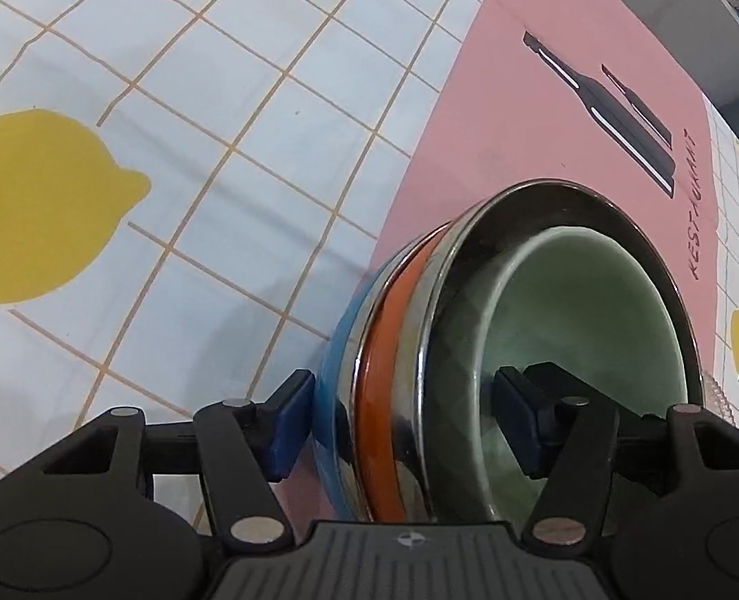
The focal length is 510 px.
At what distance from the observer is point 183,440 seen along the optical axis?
95 mm

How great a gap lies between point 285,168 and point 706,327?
1.085ft

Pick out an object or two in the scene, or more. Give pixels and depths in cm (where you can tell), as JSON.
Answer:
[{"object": "blue outer bowl", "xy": [331, 368]}, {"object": "lemon-print tabletop", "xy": [133, 40], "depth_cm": 17.5}, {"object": "green bowl", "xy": [573, 323], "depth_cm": 16.2}]

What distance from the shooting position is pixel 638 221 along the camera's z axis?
0.313 metres

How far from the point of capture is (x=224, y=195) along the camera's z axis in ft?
0.603

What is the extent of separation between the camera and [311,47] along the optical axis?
0.215 metres

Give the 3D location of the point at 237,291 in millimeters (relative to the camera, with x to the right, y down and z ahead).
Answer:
(-47, -3, 179)

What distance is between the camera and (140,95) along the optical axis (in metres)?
0.174

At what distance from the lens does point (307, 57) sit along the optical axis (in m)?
0.214

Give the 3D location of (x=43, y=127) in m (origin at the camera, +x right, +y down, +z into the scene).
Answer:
(-0.121, -0.059, 0.153)

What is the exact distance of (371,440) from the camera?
0.115m

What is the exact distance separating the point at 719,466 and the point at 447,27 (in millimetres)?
266

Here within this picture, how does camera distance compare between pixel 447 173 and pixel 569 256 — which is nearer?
pixel 569 256

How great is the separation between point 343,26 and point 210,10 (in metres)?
0.068

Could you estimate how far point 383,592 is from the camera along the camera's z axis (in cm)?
5.2

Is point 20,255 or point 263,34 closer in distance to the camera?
point 20,255

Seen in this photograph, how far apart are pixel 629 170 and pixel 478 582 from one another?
1.123ft

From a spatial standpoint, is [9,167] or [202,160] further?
[202,160]
